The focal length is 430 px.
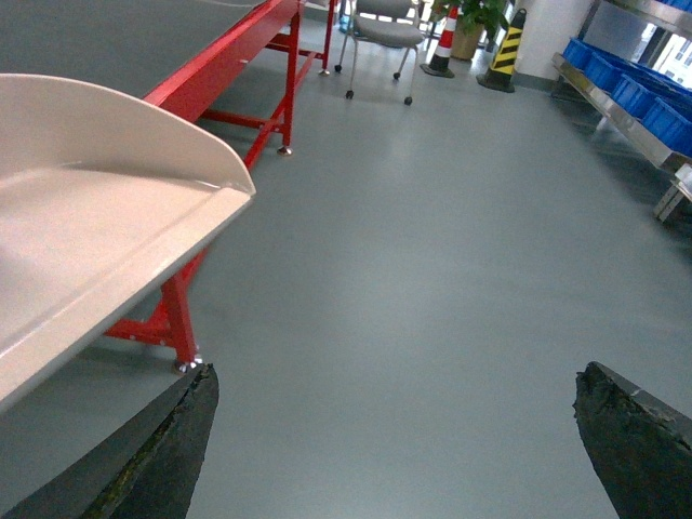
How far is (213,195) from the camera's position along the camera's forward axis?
29.1 centimetres

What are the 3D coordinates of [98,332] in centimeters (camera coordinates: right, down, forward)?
(-12.8, 3.3, 21.8)

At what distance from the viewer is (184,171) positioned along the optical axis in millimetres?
296

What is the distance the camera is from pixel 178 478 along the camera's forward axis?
0.271ft

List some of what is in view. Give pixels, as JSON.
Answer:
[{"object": "grey chair", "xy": [384, 27]}, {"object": "steel shelf", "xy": [638, 125]}, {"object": "striped cone", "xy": [504, 49]}]

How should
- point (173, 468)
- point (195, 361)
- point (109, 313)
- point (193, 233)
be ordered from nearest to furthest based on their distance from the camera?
1. point (173, 468)
2. point (109, 313)
3. point (193, 233)
4. point (195, 361)

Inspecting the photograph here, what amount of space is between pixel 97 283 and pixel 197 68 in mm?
788

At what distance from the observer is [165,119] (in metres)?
0.283

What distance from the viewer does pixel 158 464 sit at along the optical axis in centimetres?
7.5

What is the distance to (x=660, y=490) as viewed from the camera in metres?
0.075

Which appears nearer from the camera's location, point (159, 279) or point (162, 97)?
point (159, 279)

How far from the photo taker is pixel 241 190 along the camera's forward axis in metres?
0.297

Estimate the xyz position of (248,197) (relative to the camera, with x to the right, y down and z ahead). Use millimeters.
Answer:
(-71, -48, 297)

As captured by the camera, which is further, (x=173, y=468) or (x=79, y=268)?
(x=79, y=268)

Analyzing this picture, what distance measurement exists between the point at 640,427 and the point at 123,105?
313 millimetres

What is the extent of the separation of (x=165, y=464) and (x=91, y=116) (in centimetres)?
27.6

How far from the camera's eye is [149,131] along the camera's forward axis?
28.6 cm

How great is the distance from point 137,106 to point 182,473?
10.48 inches
